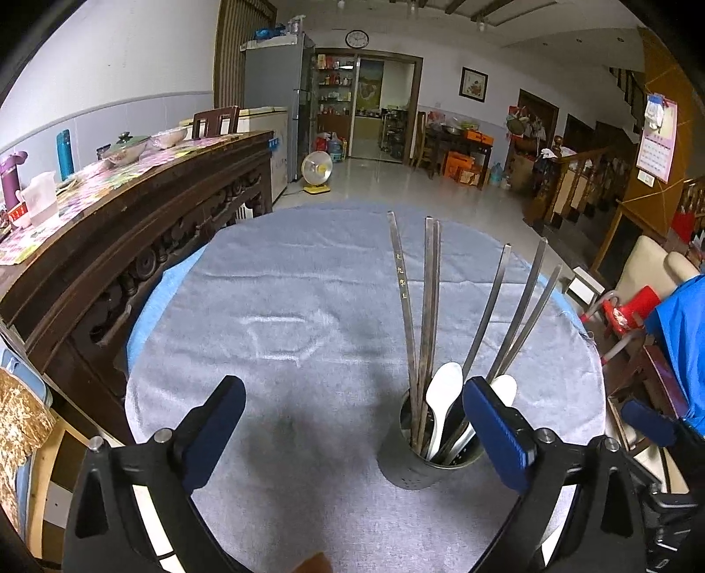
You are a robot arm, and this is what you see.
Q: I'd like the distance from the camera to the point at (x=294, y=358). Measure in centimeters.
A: Its depth is about 33.1 centimeters.
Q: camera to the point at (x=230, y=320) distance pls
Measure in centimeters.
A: About 36.8 centimeters from the camera.
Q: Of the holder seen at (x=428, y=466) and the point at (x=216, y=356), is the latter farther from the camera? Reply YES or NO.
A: YES.
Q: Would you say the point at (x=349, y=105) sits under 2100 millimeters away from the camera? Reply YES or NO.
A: NO.
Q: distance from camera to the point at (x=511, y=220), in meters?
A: It's about 2.707 meters away.
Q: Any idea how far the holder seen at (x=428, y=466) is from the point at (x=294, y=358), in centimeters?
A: The distance is about 22.1 centimeters.
